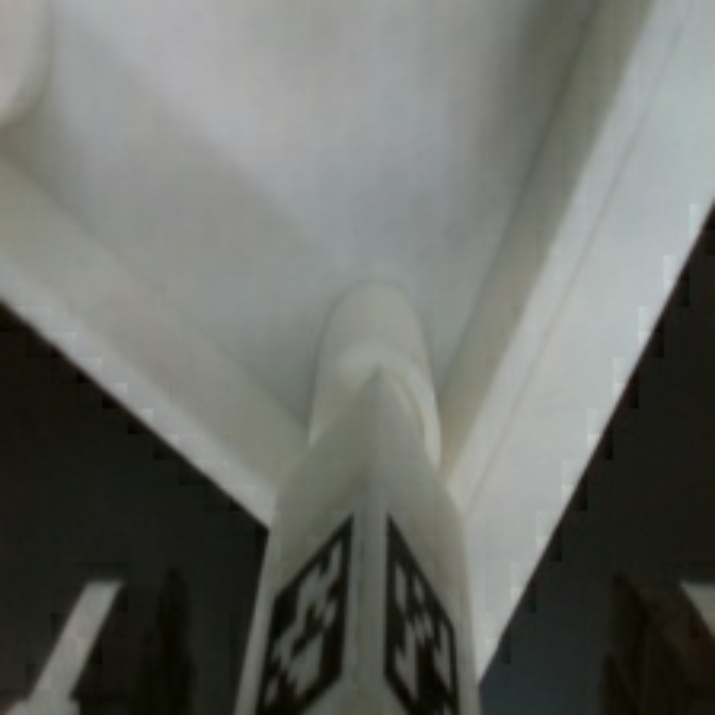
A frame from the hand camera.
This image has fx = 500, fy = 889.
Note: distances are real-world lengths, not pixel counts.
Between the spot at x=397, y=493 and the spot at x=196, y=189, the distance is 8 cm.
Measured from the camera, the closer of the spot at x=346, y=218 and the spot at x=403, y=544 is the spot at x=403, y=544.
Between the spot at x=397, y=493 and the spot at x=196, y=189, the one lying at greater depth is the spot at x=196, y=189.
